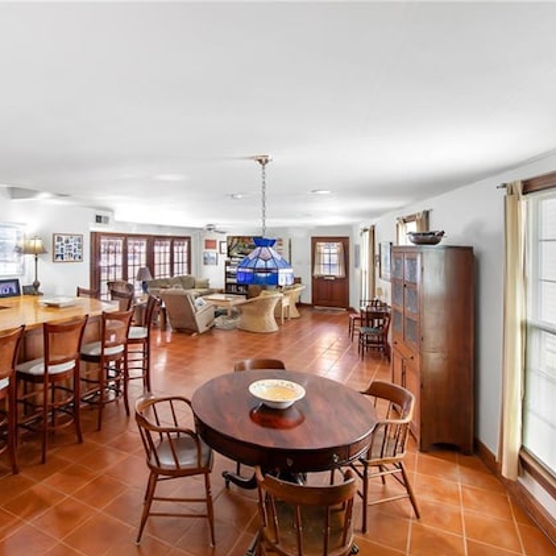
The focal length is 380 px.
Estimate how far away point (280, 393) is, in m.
2.38
